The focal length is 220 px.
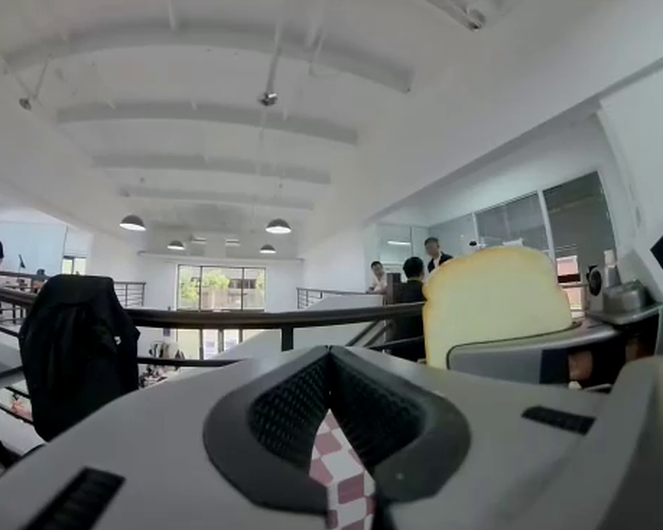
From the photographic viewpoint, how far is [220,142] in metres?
3.201

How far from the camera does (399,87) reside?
84.00 inches

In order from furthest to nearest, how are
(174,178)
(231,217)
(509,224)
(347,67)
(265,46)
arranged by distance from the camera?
(231,217) → (174,178) → (509,224) → (347,67) → (265,46)

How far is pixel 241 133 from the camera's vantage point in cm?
306.4

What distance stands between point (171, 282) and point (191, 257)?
38.61 inches

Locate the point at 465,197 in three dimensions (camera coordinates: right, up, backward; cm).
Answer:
(206.7, 100.5, -292.8)

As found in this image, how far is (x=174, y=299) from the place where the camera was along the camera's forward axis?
561.2cm

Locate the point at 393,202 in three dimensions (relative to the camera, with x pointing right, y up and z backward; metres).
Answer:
(0.848, 0.837, -2.816)

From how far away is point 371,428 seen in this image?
0.263ft

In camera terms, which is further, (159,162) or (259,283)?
(259,283)

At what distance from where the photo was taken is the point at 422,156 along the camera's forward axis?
228.9cm

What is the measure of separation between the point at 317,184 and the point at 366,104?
207.6cm

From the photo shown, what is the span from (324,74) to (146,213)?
5.521m

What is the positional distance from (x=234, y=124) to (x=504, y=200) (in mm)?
4502

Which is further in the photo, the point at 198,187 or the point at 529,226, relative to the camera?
the point at 198,187

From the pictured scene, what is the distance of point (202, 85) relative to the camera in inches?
82.98

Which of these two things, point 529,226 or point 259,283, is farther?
point 259,283

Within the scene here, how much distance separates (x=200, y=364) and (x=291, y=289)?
577.3 cm

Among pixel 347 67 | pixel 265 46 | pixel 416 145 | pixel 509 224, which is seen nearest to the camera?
pixel 265 46

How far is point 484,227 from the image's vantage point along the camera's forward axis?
3290 millimetres

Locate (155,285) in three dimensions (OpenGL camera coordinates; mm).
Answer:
(-5208, -709, -5442)

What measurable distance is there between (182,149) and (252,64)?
2.256m

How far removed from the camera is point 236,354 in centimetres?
198.0
